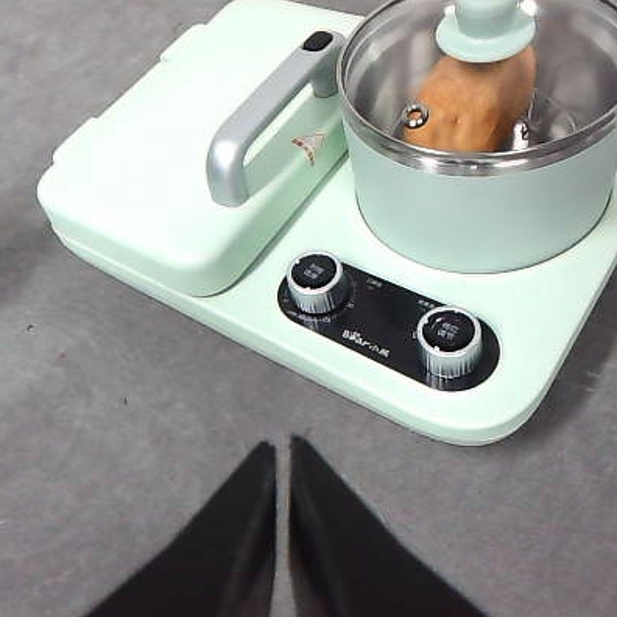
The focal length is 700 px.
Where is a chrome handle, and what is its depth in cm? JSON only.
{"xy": [259, 120], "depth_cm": 41.6}
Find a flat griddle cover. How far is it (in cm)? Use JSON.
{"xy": [179, 156], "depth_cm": 46.2}
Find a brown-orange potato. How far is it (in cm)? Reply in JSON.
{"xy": [471, 97], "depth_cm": 37.4}
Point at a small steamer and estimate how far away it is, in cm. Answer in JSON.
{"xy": [479, 189], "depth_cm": 34.9}
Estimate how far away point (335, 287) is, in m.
0.394
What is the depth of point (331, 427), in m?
0.423
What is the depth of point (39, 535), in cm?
41.7
